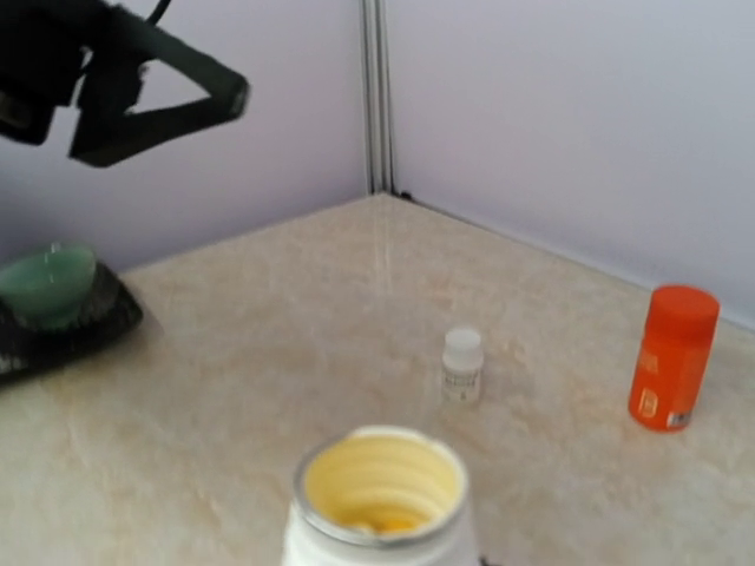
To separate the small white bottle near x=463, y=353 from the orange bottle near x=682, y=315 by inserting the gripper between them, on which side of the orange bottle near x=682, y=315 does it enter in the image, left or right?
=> Left
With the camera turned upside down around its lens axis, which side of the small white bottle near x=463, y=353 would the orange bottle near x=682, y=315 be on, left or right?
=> Left
